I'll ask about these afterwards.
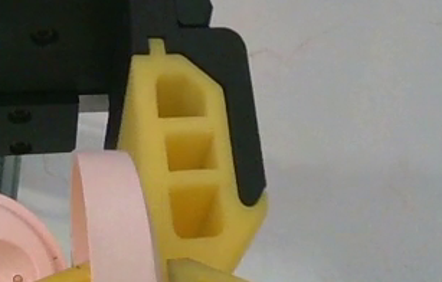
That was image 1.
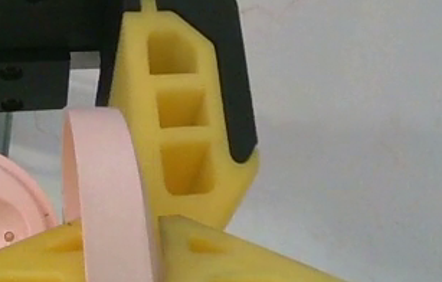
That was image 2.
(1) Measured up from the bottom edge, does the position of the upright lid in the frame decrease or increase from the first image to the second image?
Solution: Increase.
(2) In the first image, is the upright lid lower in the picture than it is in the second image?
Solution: Yes.
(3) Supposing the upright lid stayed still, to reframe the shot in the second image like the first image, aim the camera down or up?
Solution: Up.
